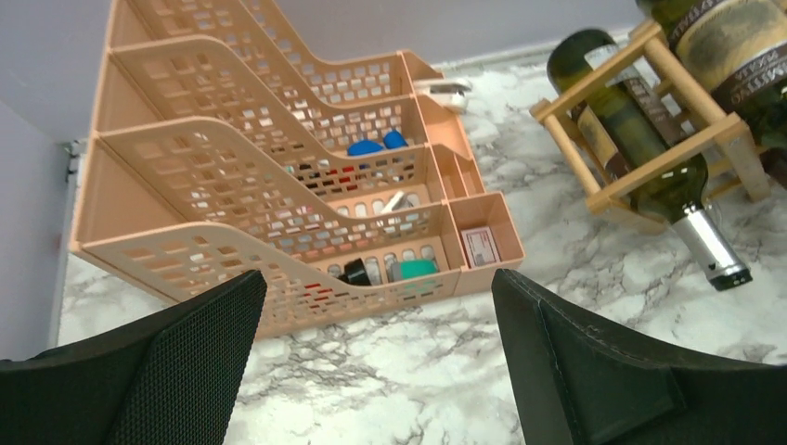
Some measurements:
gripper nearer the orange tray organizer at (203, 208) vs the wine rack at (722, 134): orange tray organizer
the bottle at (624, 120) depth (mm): 378
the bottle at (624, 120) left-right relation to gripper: right
